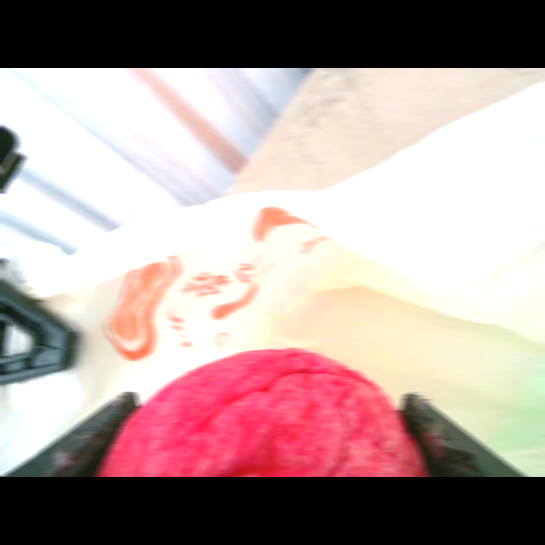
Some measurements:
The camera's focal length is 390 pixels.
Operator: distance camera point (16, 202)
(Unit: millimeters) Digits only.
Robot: 565
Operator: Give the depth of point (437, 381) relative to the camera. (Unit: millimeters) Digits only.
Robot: 341
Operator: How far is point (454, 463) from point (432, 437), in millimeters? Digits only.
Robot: 7
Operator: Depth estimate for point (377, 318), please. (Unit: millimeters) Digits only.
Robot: 401
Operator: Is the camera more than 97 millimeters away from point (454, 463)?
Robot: Nope
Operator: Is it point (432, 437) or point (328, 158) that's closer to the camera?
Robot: point (432, 437)
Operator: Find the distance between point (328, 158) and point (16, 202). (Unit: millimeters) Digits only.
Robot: 459
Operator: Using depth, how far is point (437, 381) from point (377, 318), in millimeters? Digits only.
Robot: 85
